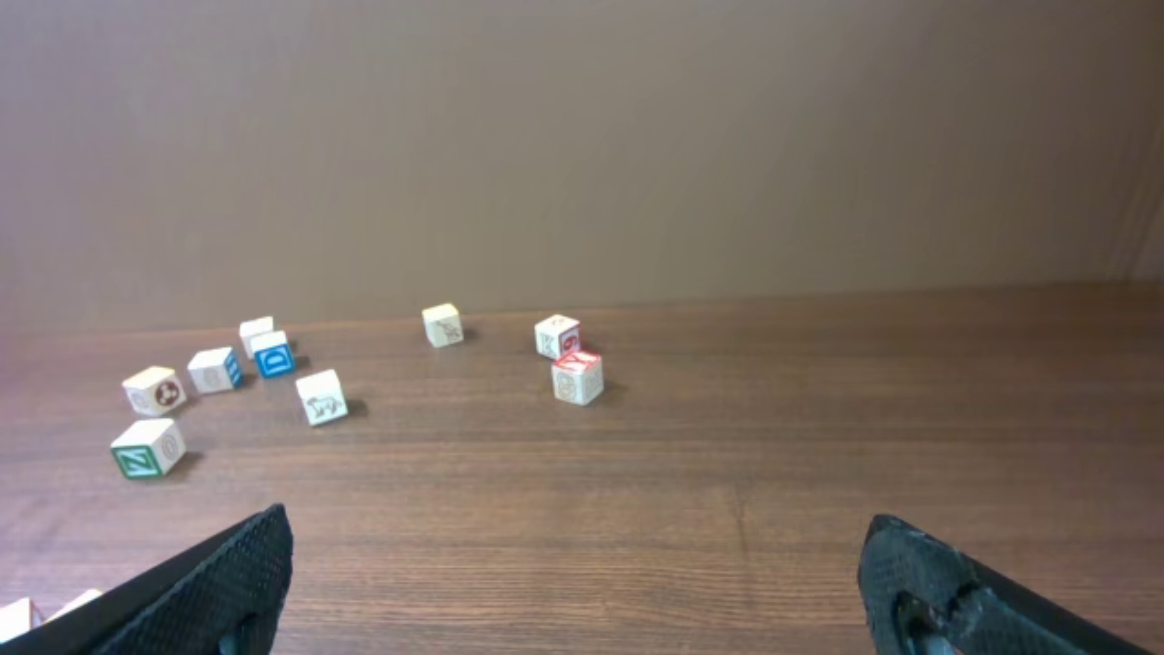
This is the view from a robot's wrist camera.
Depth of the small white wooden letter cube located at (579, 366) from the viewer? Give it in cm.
The camera is 46.1 centimetres from the small white wooden letter cube located at (579, 366).

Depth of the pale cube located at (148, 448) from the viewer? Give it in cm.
The camera is 41.4 centimetres from the pale cube located at (148, 448).

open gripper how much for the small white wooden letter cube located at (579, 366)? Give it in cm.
Somewhere near 3.9 centimetres.

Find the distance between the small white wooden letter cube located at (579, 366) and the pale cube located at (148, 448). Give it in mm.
Roughly 314 millimetres.

